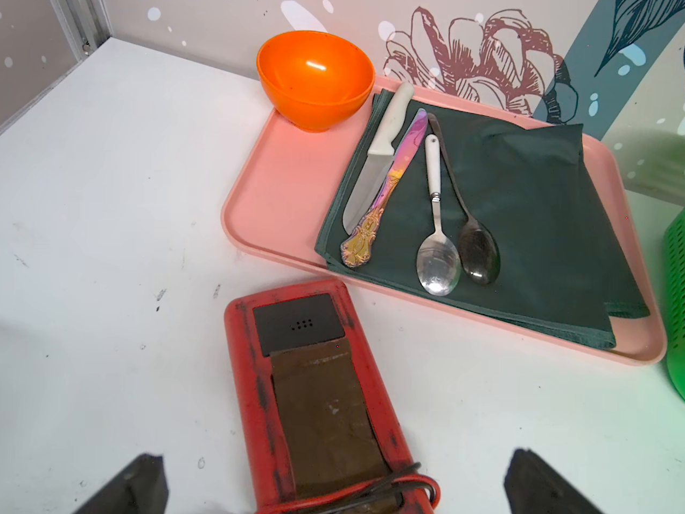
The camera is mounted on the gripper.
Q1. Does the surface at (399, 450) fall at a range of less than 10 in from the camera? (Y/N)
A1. Y

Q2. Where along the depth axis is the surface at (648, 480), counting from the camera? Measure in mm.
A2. I'd say 251 mm.

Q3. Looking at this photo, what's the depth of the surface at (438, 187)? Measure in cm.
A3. Roughly 34.9 cm.

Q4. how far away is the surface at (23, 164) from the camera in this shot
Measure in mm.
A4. The surface at (23, 164) sits about 311 mm away.

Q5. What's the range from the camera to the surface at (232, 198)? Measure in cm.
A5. Around 31.3 cm.

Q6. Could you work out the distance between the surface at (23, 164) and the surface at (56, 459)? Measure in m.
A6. roughly 0.240 m

